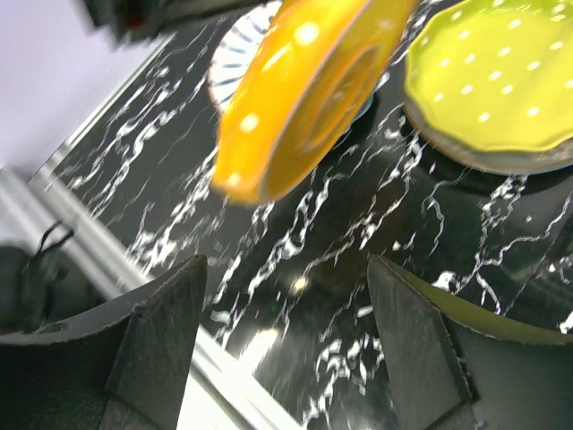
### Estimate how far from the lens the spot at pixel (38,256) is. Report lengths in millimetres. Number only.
347

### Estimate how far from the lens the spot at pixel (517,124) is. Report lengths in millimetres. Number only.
335

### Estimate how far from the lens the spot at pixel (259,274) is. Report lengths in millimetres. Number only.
386

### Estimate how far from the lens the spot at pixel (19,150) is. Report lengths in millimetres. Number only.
568

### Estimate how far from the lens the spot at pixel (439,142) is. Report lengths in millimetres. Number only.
352

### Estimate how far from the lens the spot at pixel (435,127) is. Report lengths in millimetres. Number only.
344

